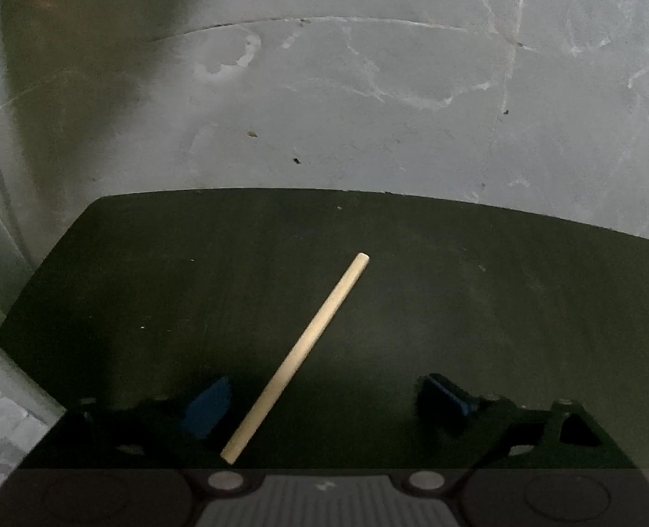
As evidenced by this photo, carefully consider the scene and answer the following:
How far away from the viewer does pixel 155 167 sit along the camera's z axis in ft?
0.941

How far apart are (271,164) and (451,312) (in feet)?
0.615

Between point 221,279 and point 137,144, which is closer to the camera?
point 221,279

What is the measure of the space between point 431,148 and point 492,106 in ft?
0.205

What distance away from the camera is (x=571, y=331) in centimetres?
17.8

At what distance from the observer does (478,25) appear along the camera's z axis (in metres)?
0.181

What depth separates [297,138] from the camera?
0.264 meters

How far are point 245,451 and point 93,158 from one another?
12.32 inches

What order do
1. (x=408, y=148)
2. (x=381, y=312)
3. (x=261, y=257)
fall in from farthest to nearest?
(x=408, y=148) > (x=261, y=257) > (x=381, y=312)

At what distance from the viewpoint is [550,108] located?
0.694 feet

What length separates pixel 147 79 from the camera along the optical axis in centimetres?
22.6

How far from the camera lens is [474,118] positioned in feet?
0.765

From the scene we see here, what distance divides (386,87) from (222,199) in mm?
158

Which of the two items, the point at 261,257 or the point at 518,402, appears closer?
the point at 518,402

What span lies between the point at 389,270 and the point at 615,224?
283mm

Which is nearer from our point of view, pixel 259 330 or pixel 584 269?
pixel 259 330

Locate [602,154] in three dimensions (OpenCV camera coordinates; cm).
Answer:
(25.1, -10.7, 22.4)

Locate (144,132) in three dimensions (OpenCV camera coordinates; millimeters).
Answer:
(-159, -121, 261)

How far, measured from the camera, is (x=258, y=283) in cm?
20.8

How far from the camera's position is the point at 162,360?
0.166 metres

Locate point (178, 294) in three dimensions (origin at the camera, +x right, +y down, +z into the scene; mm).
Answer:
(-91, 18, 200)

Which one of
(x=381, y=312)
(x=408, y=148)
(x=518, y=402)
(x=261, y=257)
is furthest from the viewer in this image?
(x=408, y=148)

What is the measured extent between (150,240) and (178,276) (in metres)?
0.053
